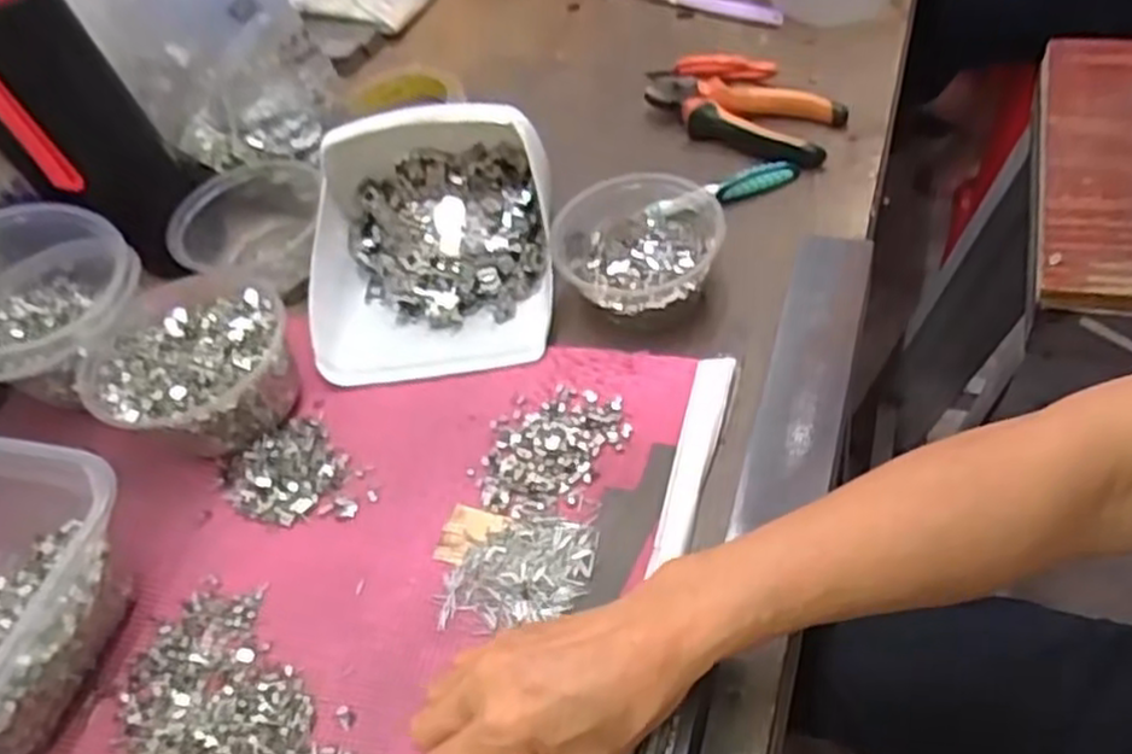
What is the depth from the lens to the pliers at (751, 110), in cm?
66.4
